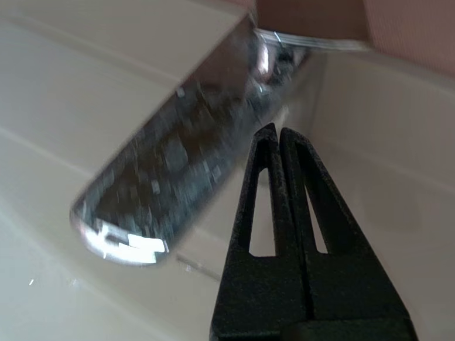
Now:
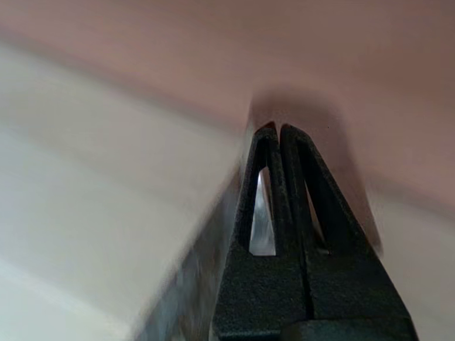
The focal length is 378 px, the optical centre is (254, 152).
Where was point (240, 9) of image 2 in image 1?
out of view
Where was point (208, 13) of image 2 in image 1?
out of view
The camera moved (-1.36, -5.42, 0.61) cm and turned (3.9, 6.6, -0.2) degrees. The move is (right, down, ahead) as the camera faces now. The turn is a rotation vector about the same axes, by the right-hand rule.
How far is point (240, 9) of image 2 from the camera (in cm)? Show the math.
Same point in image 1: out of view, so can't triangulate
Depth by eye ≈ 20.1 cm
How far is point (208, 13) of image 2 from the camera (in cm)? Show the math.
Same point in image 1: out of view, so can't triangulate
Depth by eye ≈ 21.0 cm
